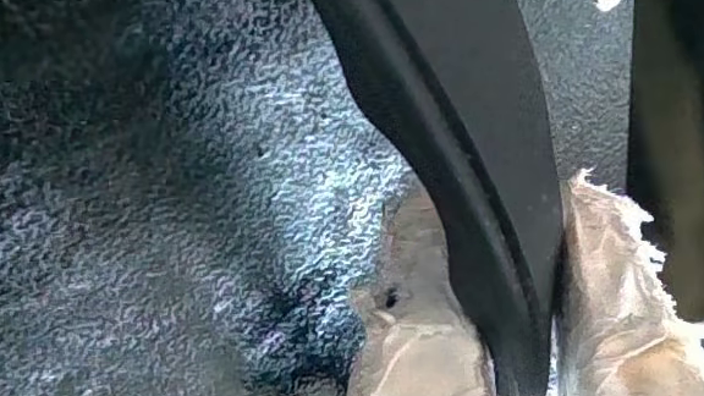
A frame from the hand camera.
The range from the camera to pixel (122, 367) is 14.9 cm.
Measured in 3D, the distance from pixel (122, 259) to pixel (66, 258) is 1.0 cm.
The camera's distance to pixel (67, 369) comes out to 14.2 cm.
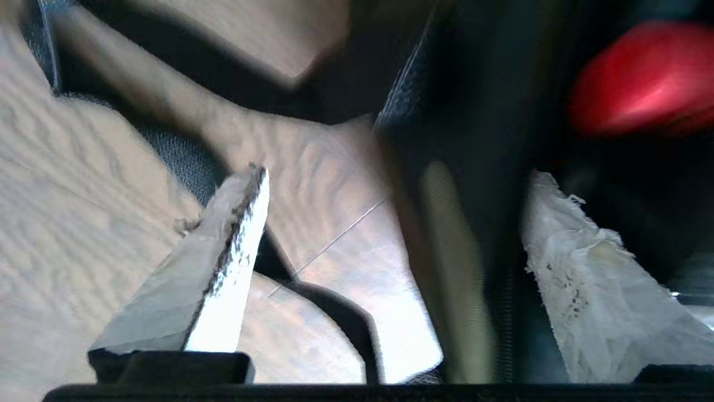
The range from the camera to pixel (164, 200) is 25.9 cm.
Measured in 3D, the distance from pixel (164, 200) to pixel (77, 298) is 13.7 cm.
The camera's distance to pixel (80, 152) comes out to 23.2 cm.
